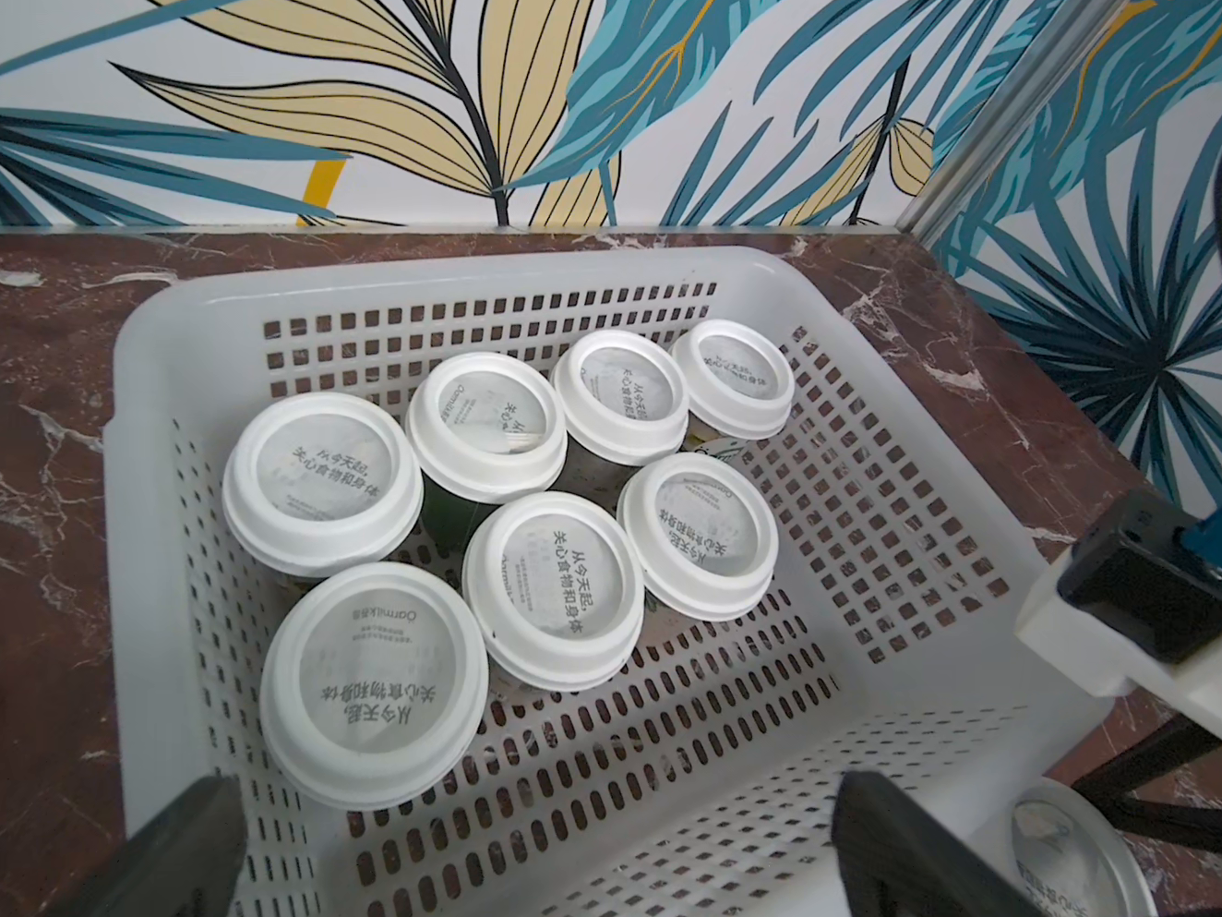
**Is the horizontal gap from the yogurt cup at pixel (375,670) to the right edge bigger than half the image width?**
yes

**Measured horizontally, which side edge of the photo is a longer distance from the yogurt cup: right or left?**
right

